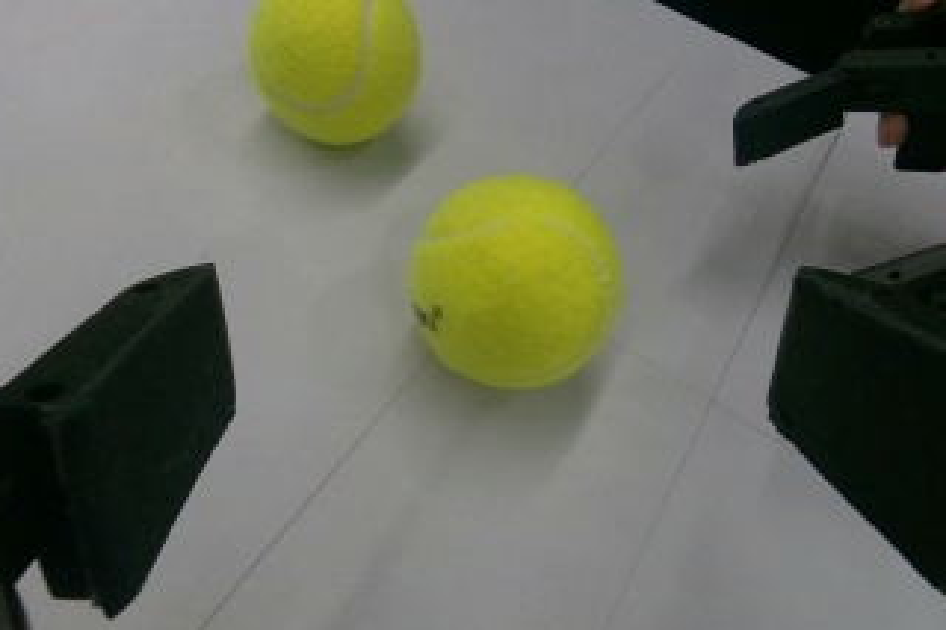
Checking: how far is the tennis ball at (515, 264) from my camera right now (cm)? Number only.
17.4

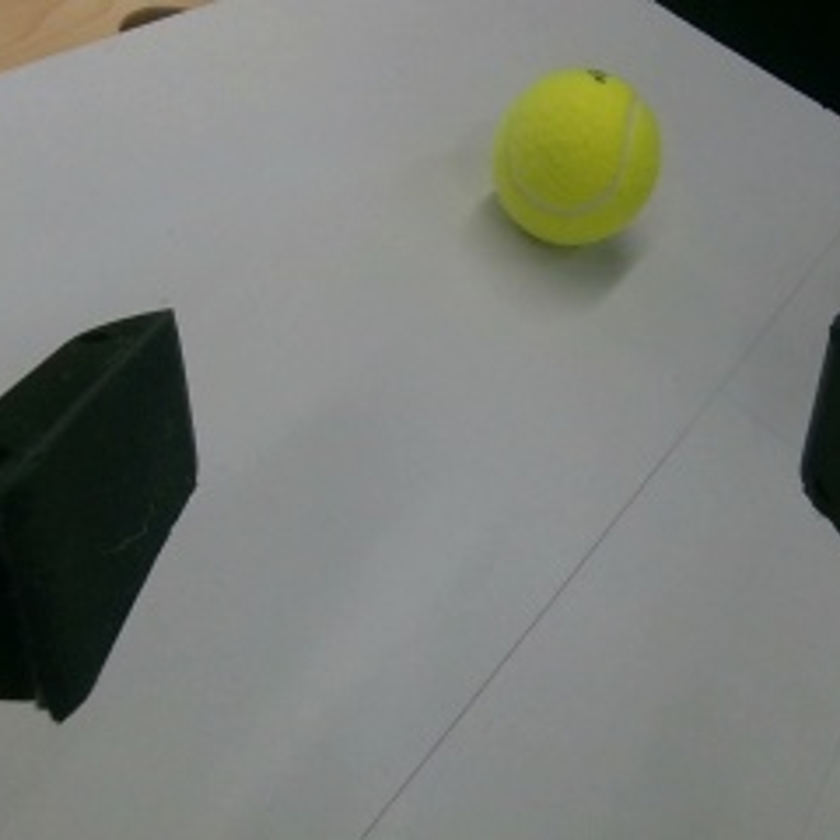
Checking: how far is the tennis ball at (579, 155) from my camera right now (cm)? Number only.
27.6

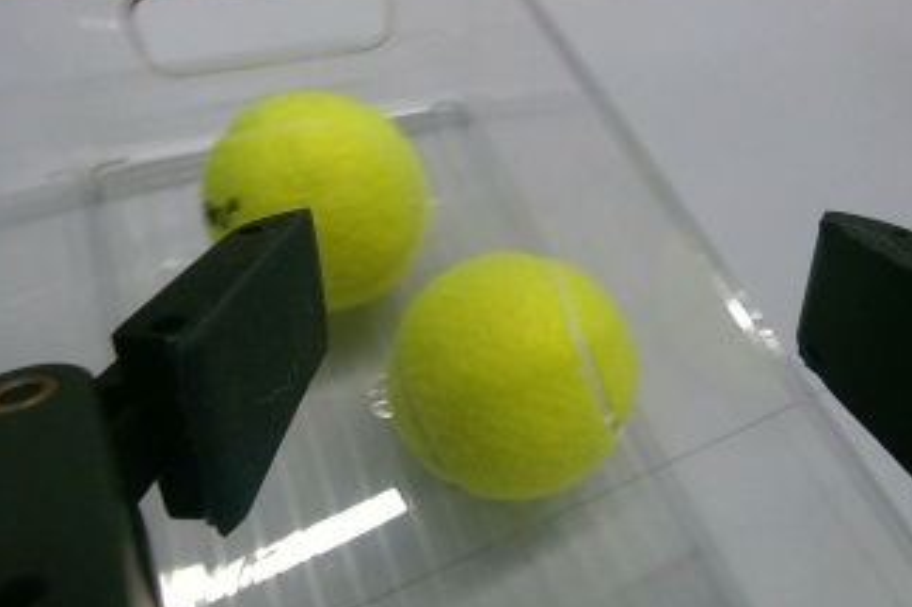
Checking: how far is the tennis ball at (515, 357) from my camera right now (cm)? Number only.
15.4

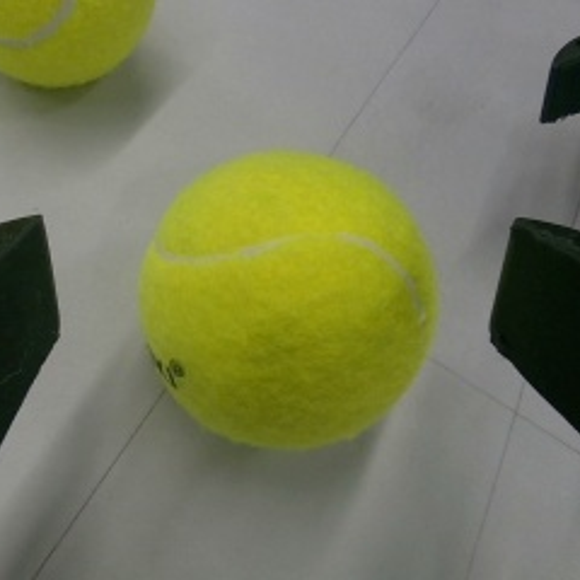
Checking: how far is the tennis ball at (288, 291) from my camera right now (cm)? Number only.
9.1

